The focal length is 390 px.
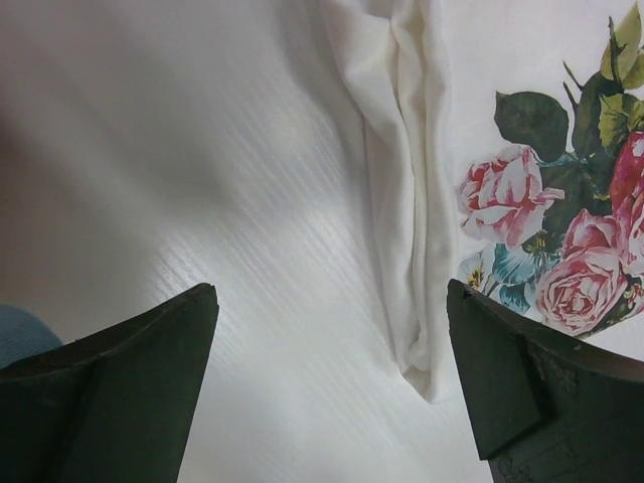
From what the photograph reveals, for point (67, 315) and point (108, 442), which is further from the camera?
point (67, 315)

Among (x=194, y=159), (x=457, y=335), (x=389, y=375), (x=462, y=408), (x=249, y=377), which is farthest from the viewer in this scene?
(x=462, y=408)

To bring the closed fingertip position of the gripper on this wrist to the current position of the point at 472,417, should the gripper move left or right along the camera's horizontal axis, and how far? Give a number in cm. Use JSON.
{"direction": "right", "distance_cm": 4.4}

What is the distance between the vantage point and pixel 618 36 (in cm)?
19.7

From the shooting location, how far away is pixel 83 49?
0.476 feet

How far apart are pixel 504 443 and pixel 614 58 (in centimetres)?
20.6

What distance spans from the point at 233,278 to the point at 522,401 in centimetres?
14.4

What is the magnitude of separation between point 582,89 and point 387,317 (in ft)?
0.528

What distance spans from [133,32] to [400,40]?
10.9 centimetres

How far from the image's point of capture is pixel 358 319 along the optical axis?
8.97 inches

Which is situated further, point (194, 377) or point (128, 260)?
point (128, 260)

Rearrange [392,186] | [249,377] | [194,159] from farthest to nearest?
[249,377] > [392,186] > [194,159]

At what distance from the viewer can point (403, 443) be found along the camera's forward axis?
0.928ft

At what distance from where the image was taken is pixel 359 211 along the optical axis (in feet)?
0.658

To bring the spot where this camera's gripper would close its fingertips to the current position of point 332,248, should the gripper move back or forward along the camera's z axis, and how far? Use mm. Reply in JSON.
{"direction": "forward", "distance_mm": 56}

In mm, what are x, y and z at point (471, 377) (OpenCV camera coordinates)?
(45, 42, 121)

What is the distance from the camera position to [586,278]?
25.1 cm

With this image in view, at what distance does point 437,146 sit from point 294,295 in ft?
0.345

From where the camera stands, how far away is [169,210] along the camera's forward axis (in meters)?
0.177

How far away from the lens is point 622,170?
22.8 centimetres

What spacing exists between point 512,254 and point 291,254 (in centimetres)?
13.2

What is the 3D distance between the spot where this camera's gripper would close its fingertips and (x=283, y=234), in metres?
0.056

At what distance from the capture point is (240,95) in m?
0.165

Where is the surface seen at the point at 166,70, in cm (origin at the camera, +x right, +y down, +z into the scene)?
(-6.4, -6.8, 15.4)

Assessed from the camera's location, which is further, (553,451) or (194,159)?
(194,159)

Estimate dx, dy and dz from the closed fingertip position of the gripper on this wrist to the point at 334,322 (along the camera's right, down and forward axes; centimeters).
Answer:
(0.3, 2.7, 7.5)

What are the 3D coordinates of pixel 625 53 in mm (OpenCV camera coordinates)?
(154, -97, 201)
